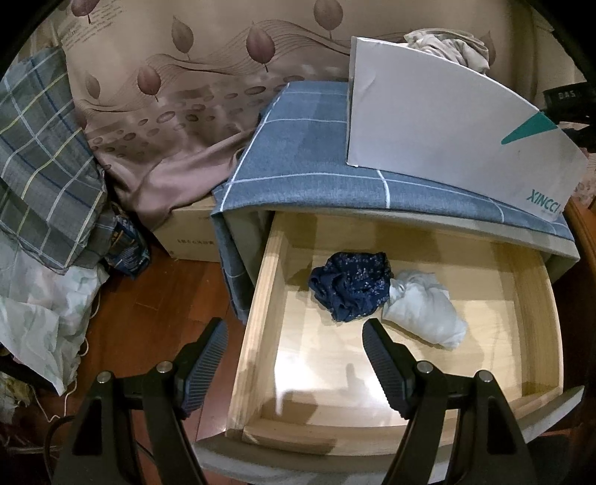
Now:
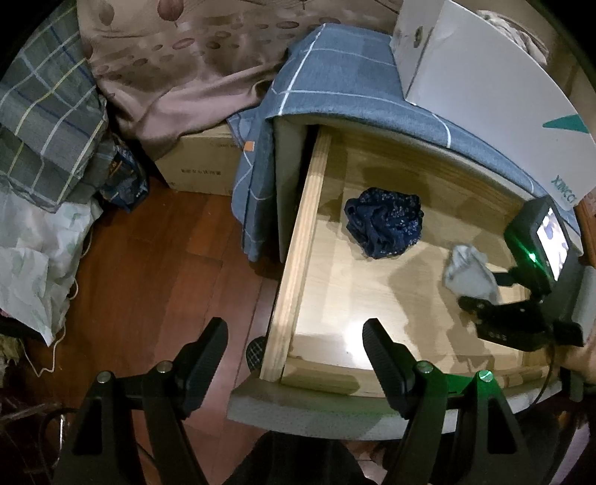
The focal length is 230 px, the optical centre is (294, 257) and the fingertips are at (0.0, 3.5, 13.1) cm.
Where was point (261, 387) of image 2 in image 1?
[227, 444]
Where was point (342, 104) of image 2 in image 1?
[271, 191]
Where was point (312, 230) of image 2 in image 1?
[266, 310]
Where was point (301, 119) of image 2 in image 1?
[242, 211]
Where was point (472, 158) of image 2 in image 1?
[416, 210]
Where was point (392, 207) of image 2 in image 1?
[355, 271]
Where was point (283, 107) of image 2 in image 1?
[224, 202]
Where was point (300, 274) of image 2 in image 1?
[255, 351]
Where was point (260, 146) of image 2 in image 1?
[217, 237]
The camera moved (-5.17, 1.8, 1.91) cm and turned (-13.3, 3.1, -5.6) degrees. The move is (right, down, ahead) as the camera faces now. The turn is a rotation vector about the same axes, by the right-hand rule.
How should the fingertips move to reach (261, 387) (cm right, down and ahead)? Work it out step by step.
Match in image 1: (227, 444)
Lens distortion: too large to triangulate
Depth by eye ≈ 12.1 cm
Right of the camera ≈ -2.0 cm
Down from the camera ≈ 7.8 cm
Offset = (right, down, depth) − fingertips = (-2.0, 7.8, 12.1) − (0.0, 3.5, 13.1) = (-2.0, 4.3, -1.0) cm
Between the fingers? no
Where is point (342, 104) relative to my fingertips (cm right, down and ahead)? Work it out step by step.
Match in image 1: (271, 191)
Lens distortion: too large to triangulate
Depth by eye ≈ 13.2 cm
Right of the camera ≈ 3.3 cm
Down from the camera ≈ -10.7 cm
Offset = (right, down, depth) − fingertips = (3.3, -10.7, 13.2) − (0.0, 3.5, 13.1) = (3.3, -14.2, 0.1) cm
Between the fingers? no
